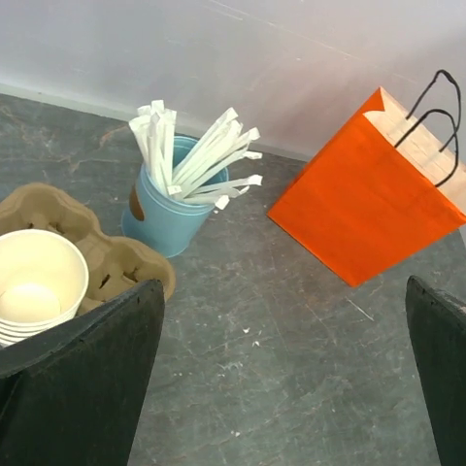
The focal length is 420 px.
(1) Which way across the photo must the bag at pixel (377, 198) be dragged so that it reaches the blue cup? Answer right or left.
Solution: left
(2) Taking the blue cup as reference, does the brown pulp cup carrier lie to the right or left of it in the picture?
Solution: left
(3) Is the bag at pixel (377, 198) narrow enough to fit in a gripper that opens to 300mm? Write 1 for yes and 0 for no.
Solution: 1
